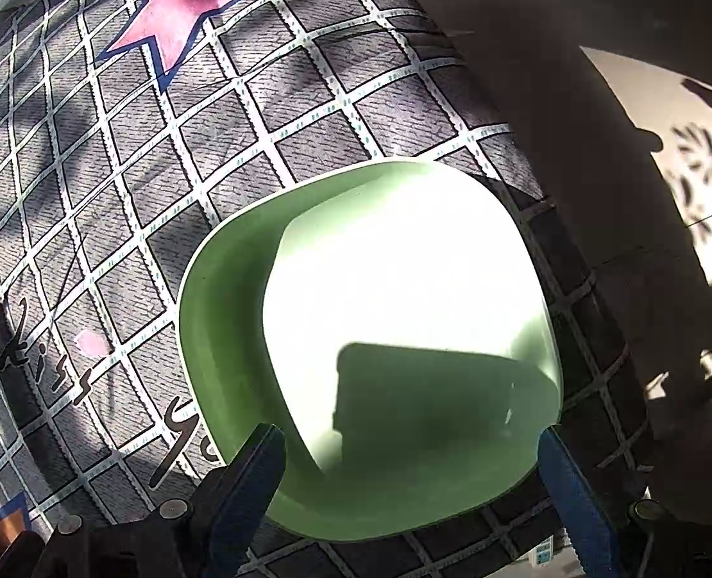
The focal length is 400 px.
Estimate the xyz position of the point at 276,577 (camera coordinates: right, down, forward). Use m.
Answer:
(-0.056, 0.173, 0.193)

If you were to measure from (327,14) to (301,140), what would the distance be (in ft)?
0.294

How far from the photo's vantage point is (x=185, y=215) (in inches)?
8.17

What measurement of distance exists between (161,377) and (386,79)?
208 mm

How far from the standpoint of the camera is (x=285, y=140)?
0.202 m

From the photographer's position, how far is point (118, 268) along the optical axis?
0.212 metres

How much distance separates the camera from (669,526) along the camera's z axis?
0.048m

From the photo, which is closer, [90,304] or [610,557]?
[610,557]

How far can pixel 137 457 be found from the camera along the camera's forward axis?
8.18 inches

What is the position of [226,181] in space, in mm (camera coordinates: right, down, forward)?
(-72, -60, 205)

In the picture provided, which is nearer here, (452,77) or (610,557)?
(610,557)

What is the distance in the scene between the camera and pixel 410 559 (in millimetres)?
188

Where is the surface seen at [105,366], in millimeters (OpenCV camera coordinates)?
(-160, 44, 211)

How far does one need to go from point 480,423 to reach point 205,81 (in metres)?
0.250

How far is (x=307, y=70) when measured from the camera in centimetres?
20.1

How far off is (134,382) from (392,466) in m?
0.159

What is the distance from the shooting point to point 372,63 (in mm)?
197

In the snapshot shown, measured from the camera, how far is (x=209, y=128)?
0.683 ft

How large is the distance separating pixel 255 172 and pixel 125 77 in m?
0.143

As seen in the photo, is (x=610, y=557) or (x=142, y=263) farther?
(x=142, y=263)

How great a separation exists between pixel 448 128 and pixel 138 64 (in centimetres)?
21.9
